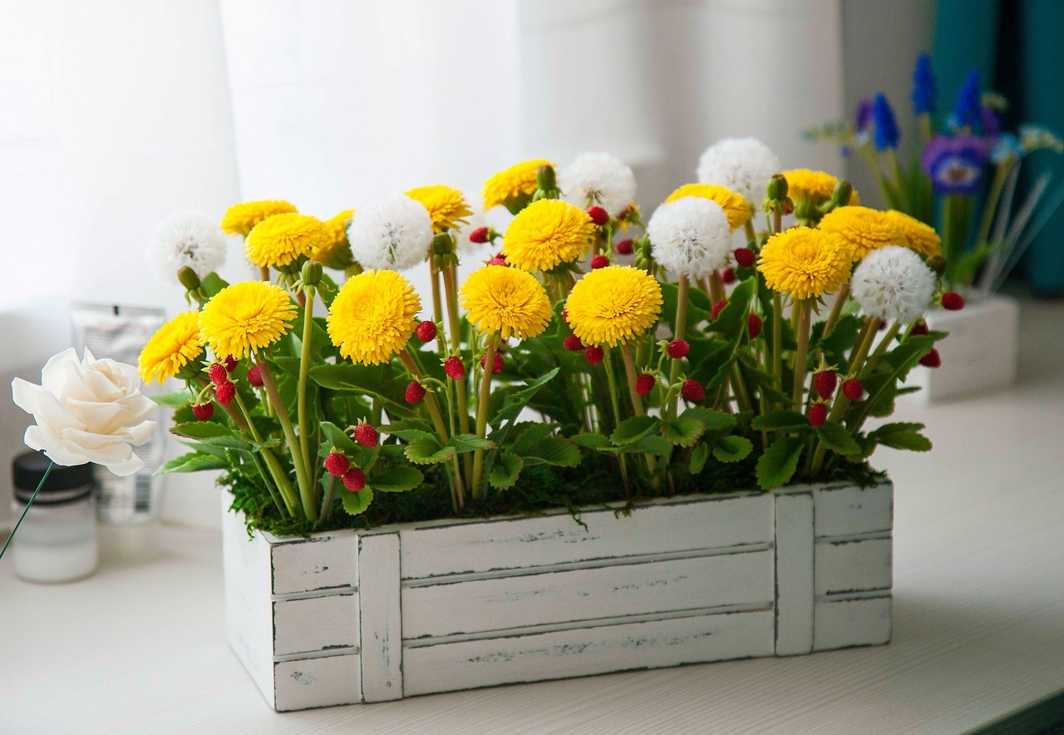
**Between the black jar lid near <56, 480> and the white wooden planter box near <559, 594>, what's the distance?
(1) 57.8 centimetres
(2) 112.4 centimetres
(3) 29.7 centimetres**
(3) 29.7 centimetres

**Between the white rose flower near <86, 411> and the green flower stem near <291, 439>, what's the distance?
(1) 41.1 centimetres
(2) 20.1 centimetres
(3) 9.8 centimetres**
(3) 9.8 centimetres

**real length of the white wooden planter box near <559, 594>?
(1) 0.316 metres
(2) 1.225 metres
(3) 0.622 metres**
(1) 0.316 metres

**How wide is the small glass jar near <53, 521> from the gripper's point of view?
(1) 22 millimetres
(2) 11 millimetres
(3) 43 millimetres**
(3) 43 millimetres

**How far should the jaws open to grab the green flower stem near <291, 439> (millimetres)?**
5 millimetres.

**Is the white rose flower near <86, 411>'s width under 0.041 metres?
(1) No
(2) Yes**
(1) No

